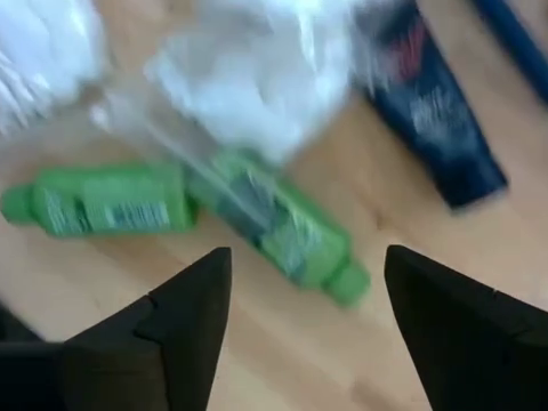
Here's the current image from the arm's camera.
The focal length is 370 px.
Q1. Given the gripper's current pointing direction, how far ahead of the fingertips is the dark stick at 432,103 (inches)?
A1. 3.1

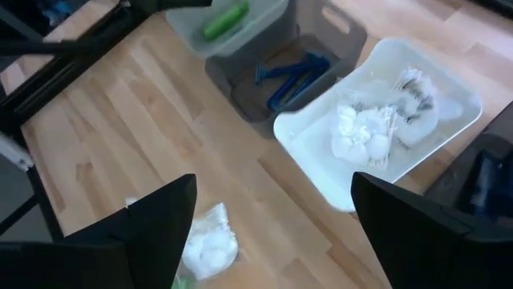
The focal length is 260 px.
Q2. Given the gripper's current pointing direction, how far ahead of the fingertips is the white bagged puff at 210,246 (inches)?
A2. 7.0

